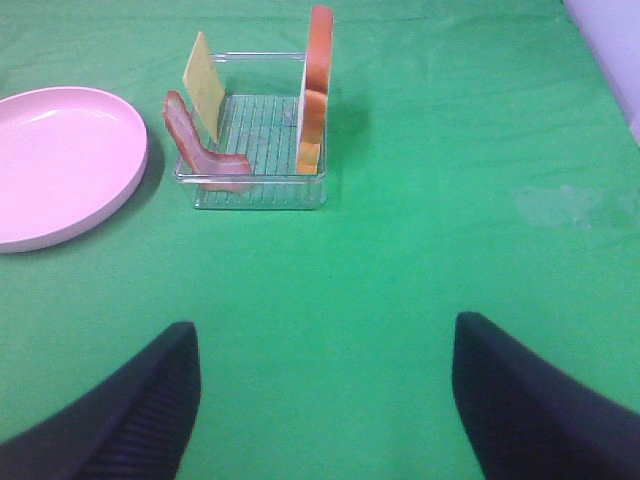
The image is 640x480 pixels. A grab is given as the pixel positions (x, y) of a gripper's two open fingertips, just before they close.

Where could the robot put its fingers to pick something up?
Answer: [[181, 58], [226, 87]]

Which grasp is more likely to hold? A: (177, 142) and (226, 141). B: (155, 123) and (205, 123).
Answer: B

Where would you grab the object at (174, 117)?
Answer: [[227, 214], [245, 145]]

